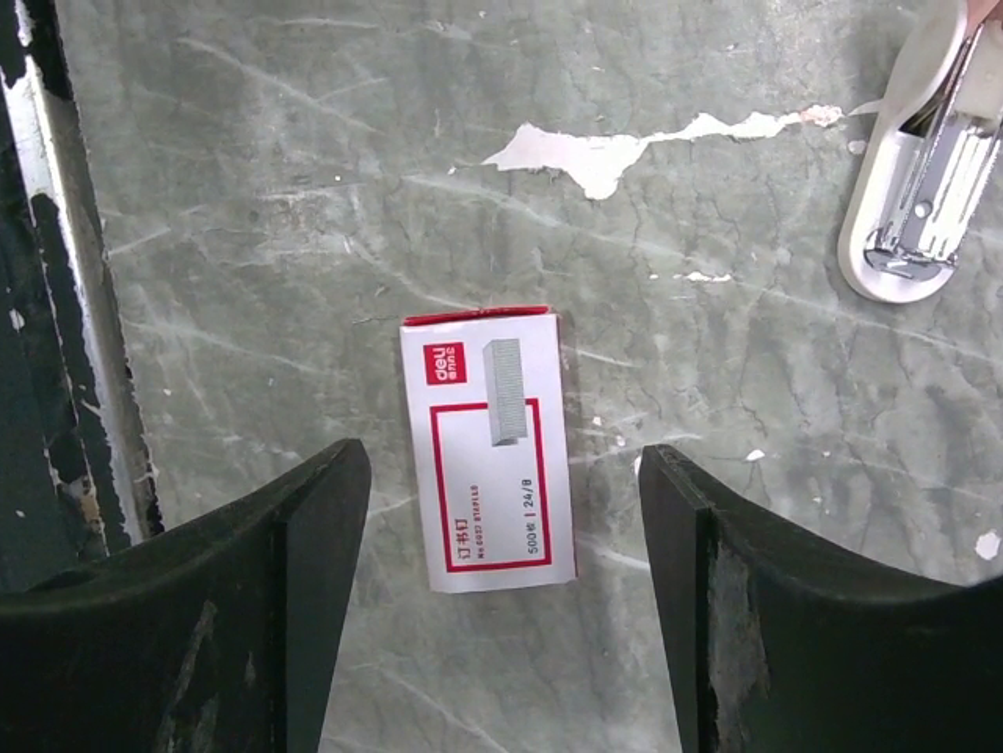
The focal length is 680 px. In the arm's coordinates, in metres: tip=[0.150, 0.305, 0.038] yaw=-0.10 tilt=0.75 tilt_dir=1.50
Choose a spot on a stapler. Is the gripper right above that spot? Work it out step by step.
Stapler: at (989, 54)
Spot straight below the gripper: (508, 440)
Error right in the picture ≈ 0.104 m
Error up in the picture ≈ 0.087 m
Picture right, in the arm's axes = (cos(yaw), sin(yaw)) = (cos(-0.10), sin(-0.10)) = (0.995, -0.100)
Picture up, in the arm's axes = (-sin(yaw), cos(yaw)) = (0.100, 0.995)
Move = error right · picture right + error up · picture up = 0.104 · (0.995, -0.100) + 0.087 · (0.100, 0.995) = (0.112, 0.076) m
Goal = tip + move = (0.150, 0.305) + (0.112, 0.076) = (0.262, 0.381) m
Length of the move = √(0.112² + 0.076²) = 0.135 m
Lined up (within 0.02 m)? 0.135 ≥ 0.02, so no
